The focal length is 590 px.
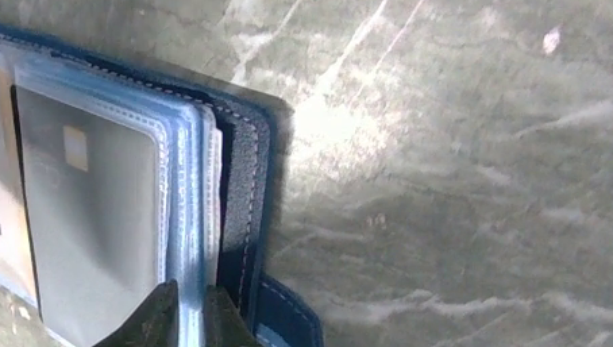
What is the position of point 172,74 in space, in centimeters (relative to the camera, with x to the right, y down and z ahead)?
(-3.2, -2.3, 13.8)

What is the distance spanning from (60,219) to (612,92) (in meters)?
0.14

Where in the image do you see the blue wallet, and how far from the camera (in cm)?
[247,185], 13.1 cm

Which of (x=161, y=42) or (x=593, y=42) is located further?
(x=161, y=42)

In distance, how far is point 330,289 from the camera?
0.13 metres

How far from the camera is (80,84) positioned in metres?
0.14

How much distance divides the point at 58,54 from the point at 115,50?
0.02 metres

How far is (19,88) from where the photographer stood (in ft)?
0.50

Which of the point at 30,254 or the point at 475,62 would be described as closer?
the point at 475,62

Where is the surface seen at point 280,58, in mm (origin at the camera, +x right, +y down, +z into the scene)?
(-6, -23, 121)

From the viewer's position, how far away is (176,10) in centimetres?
13.1

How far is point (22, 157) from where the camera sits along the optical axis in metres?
0.17

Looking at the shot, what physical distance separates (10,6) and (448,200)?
0.439 ft

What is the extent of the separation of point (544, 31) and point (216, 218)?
0.08 meters

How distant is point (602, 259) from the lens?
0.333 ft

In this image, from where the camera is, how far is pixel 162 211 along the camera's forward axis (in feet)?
0.45

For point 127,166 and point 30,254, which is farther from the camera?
point 30,254

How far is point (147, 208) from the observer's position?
140 millimetres

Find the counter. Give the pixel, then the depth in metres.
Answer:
(507, 104), 0.101 metres
